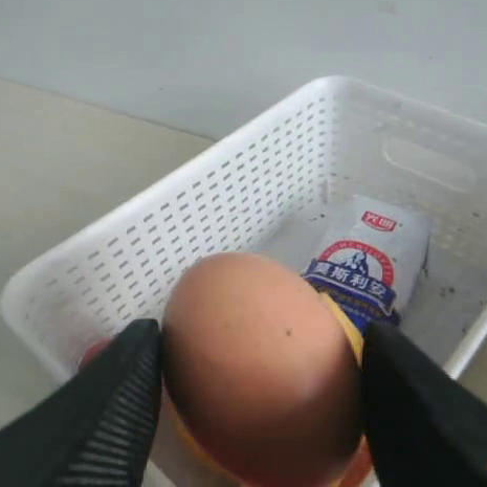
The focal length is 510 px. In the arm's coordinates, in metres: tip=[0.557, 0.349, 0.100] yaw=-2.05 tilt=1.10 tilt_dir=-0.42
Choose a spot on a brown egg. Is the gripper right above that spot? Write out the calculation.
Brown egg: pixel (262, 372)
Going straight down, the gripper lands at: (256, 352)
Offset right in the picture ≈ 0.002 m
Offset up in the picture ≈ -0.013 m
Picture right, in the arm's axes = (cos(yaw), sin(yaw)) = (cos(-2.05), sin(-2.05)) = (-0.461, -0.887)
Picture up, in the arm's axes = (-sin(yaw), cos(yaw)) = (0.887, -0.461)
Move = offset right × picture right + offset up × picture up = 0.002 × (-0.461, -0.887) + (-0.013) × (0.887, -0.461) = (-0.012, 0.004) m
Goal = tip + move = (0.557, 0.349) + (-0.012, 0.004) = (0.545, 0.353) m
Length of the move = √((-0.012)² + 0.004²) = 0.013 m
Lined up (within 0.02 m)? 0.013 < 0.02, so yes
